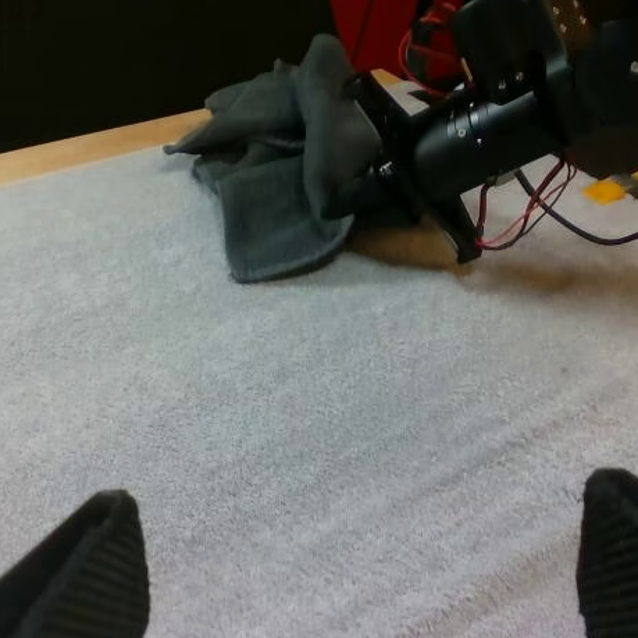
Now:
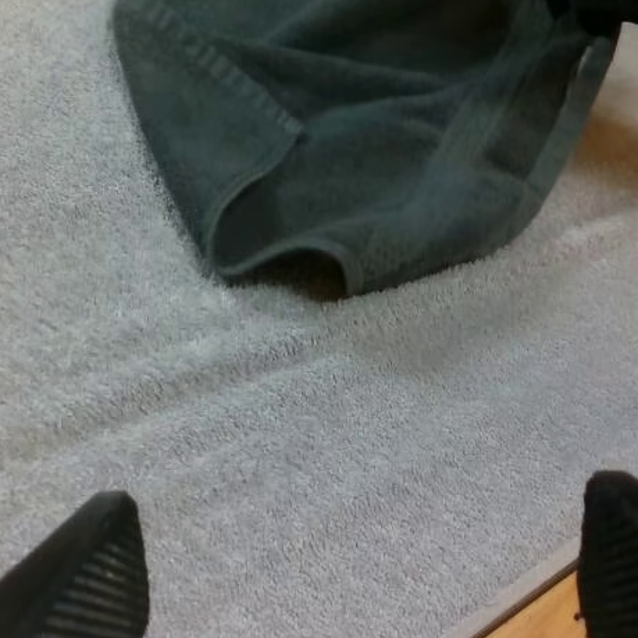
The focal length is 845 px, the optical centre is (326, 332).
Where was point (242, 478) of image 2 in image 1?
out of view
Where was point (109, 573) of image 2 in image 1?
on the gripper
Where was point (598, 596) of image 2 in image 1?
on the gripper
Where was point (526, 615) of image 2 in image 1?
out of view
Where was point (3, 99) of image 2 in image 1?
[120, 449]
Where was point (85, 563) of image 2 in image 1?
on the gripper
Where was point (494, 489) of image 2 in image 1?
out of view
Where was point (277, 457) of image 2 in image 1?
out of view
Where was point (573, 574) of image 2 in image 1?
out of view
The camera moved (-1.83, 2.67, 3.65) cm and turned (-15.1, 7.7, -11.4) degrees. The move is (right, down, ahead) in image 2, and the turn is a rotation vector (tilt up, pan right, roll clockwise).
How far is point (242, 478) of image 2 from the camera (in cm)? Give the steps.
In image 1: out of view, so can't triangulate
Depth ≈ 33.7 cm
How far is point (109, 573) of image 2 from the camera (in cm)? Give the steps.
In image 1: it moves with the camera, so can't triangulate
Depth ≈ 9.2 cm
